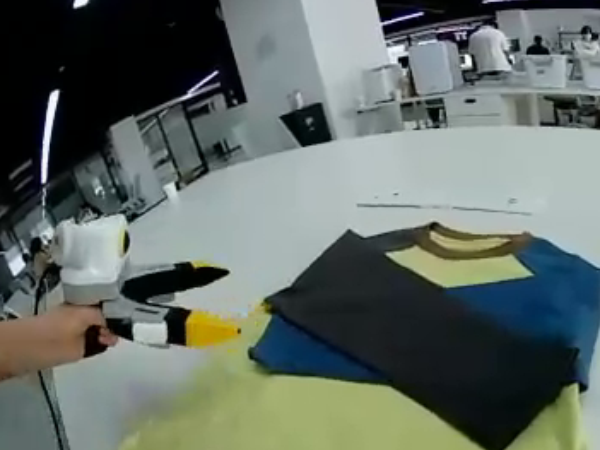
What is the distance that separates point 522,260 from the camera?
30.9cm

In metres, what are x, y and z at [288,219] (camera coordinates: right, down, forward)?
(-0.023, -0.010, 0.684)

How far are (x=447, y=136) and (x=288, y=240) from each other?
2.057 ft

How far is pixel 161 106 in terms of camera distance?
6.014 m

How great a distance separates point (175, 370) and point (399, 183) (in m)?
0.494

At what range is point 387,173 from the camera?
29.53 inches

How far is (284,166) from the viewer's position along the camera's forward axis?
1256 mm

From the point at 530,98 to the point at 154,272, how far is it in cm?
306.1

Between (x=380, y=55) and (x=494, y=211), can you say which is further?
(x=380, y=55)

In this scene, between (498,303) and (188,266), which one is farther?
(188,266)

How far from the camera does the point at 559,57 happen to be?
1.617m

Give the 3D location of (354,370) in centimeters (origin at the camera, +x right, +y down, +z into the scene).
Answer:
(4.1, 11.3, 26.3)

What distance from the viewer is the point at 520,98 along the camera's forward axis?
87.62 inches

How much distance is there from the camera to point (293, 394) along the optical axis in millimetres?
270

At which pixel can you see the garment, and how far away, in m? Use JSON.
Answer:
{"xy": [426, 320], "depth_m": 0.282}

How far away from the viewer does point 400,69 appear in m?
2.521

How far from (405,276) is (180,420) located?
269mm

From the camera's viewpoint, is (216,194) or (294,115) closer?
(216,194)
